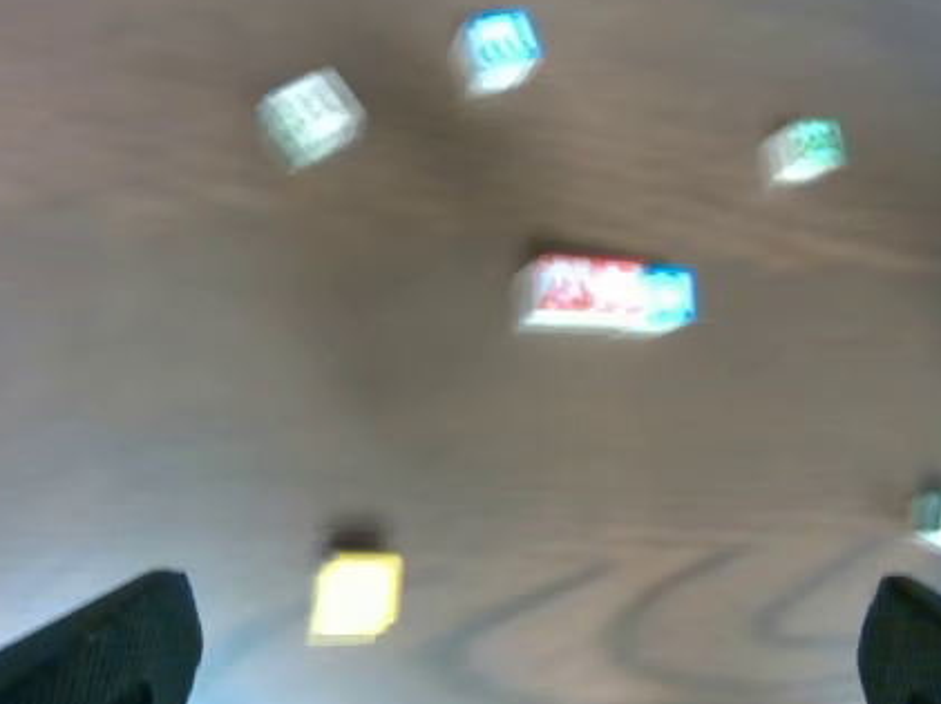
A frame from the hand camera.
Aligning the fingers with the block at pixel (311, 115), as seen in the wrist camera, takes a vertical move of 2.2 centimeters up.
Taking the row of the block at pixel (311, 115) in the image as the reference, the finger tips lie below it.
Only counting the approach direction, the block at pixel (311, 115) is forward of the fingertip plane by 29.8 centimeters.
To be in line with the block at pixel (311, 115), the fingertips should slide 10.4 centimeters left.
